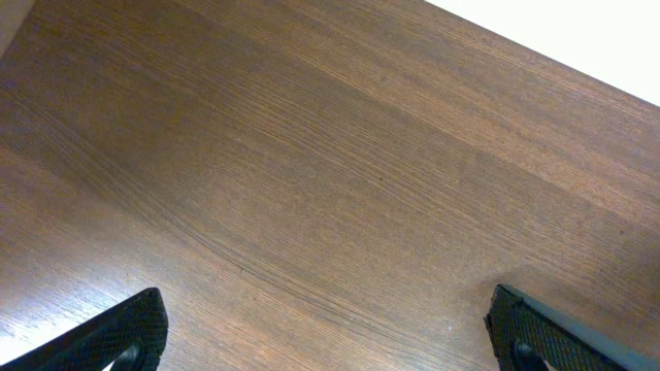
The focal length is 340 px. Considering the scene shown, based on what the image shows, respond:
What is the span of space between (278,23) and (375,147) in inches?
8.47

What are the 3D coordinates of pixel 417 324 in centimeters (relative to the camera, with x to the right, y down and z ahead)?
(10.3, 16.6, 40.2)

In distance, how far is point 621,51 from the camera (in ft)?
1.26

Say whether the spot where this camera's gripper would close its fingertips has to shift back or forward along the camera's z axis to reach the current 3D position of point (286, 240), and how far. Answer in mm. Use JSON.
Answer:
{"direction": "forward", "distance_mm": 323}

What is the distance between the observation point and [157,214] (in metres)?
0.43

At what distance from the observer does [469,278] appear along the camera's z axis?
40.5cm

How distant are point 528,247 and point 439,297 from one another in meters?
0.12

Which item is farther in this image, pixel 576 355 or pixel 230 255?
pixel 230 255

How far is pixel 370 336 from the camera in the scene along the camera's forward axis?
40.2cm

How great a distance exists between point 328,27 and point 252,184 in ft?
0.77

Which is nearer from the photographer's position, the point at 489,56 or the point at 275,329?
the point at 275,329

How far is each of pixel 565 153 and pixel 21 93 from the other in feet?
2.38

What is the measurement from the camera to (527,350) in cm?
7.9

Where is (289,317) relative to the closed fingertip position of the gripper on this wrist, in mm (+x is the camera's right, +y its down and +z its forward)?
(-51, 126, 312)

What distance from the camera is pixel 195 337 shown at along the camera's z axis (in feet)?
1.34

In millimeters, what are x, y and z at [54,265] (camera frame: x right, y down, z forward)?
(-356, 101, 424)

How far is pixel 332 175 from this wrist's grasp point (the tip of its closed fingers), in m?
0.33

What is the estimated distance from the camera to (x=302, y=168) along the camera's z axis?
16.83 inches

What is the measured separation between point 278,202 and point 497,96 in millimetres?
311

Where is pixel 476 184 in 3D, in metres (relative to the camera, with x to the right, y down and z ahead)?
(0.181, -0.002, 0.417)

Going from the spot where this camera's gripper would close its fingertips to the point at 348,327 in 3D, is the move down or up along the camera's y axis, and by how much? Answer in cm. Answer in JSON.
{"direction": "down", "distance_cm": 13.6}

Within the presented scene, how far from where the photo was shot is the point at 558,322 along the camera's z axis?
7.8 cm

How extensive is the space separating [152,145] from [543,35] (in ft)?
1.70

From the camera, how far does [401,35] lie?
442 mm
